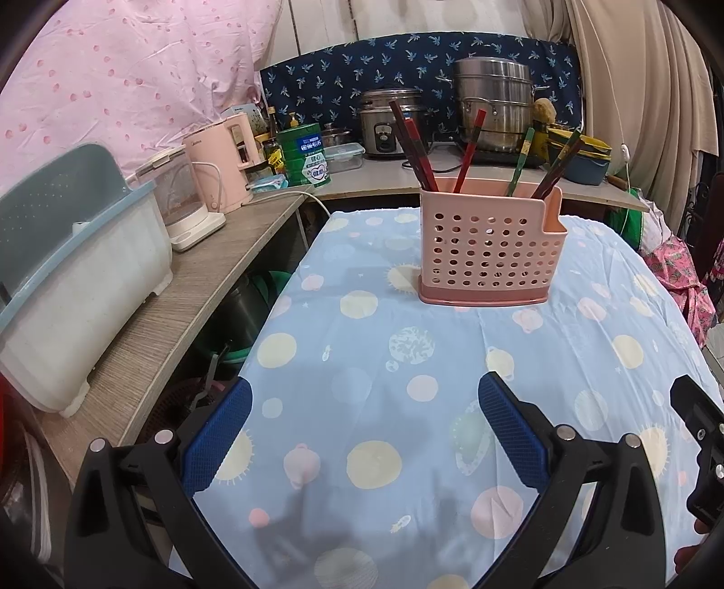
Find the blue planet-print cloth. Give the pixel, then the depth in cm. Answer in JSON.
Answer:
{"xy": [407, 408], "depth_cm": 24.4}

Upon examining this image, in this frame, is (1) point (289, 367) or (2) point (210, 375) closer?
(1) point (289, 367)

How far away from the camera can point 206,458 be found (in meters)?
0.065

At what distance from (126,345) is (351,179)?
2.303 ft

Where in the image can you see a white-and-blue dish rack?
(82, 290)

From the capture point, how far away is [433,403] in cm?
24.4

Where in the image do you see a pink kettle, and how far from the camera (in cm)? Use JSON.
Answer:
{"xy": [226, 159], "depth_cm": 57.8}

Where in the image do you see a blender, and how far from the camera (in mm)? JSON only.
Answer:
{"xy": [181, 200], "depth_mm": 627}

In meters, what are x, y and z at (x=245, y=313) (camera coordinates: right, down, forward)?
(-0.278, 0.047, 0.619)

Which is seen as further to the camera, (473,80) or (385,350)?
(473,80)

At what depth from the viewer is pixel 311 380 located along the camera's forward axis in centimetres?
28.1

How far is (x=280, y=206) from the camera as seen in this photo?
1.950 feet

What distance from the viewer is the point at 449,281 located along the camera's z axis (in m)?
0.327

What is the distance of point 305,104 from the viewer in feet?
3.426

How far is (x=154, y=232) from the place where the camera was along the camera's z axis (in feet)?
1.121

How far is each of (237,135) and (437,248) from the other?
1.969 feet

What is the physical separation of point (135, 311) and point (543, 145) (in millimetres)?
1266

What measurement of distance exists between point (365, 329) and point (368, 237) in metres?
0.222

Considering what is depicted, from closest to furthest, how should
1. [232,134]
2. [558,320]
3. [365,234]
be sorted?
[558,320]
[365,234]
[232,134]

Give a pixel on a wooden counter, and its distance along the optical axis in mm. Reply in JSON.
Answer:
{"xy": [190, 290], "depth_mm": 378}

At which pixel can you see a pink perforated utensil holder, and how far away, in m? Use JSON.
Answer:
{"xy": [489, 247], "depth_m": 0.284}

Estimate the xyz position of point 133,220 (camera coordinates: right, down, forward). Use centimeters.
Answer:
(-33.5, -10.7, 29.3)

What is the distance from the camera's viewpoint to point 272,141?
0.923m
